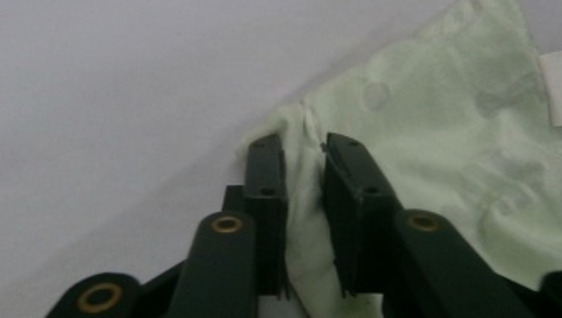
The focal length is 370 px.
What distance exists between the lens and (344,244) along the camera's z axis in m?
0.083

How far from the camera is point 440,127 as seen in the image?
12.7 centimetres

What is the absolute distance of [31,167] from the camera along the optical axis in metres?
0.106

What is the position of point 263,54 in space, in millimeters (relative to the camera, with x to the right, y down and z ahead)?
(-7, -41, 143)

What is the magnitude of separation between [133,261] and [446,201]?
0.091 m

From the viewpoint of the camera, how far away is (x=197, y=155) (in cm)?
11.7

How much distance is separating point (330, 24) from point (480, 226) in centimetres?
10.0

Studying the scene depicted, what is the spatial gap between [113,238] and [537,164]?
0.132m

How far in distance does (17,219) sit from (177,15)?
0.311ft

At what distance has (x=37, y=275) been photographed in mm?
93

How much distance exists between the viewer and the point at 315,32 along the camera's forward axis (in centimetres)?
15.5

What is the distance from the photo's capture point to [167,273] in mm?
67

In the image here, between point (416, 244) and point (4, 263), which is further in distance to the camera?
point (4, 263)

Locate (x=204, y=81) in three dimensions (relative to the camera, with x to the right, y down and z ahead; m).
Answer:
(-0.028, -0.028, 0.132)

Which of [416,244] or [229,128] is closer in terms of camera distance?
[416,244]

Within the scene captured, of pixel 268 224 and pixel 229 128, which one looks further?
pixel 229 128

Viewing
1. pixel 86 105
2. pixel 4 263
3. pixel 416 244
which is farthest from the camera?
pixel 86 105

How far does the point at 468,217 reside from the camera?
10.9 cm

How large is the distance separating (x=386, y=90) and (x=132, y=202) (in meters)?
0.089

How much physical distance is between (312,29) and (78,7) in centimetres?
9.6

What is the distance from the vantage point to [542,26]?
18.4 cm

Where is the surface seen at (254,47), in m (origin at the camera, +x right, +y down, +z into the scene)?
(-0.011, -0.045, 0.145)

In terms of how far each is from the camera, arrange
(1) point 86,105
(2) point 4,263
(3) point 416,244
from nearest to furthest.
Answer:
(3) point 416,244 < (2) point 4,263 < (1) point 86,105
